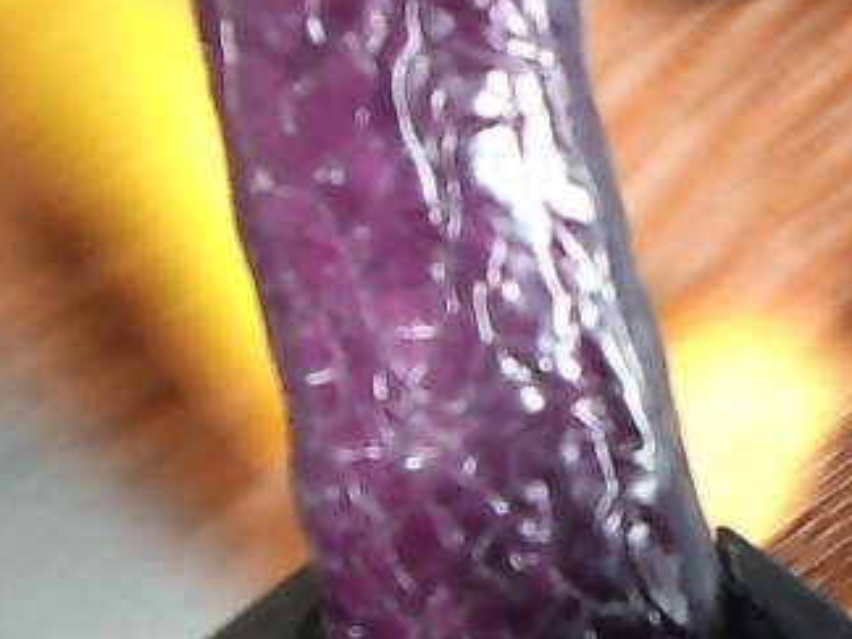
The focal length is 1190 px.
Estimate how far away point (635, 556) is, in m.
0.100
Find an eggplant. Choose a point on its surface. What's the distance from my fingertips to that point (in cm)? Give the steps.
Where the fingertips would meet: at (539, 568), depth ≈ 13.3 cm
Eggplant: at (445, 301), depth ≈ 9.8 cm
Ahead = object depth - fingertip depth = 9.8 - 13.3 = -3.5 cm
Right of the fingertips ≈ -0.8 cm
Down from the fingertips ≈ -2.9 cm
Straight-line distance = sqrt(ahead^2 + right^2 + down^2) = sqrt((-3.5)^2 + (-0.8)^2 + (-2.9)^2) = 4.6 cm
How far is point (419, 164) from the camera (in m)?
0.097
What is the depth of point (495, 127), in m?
0.098
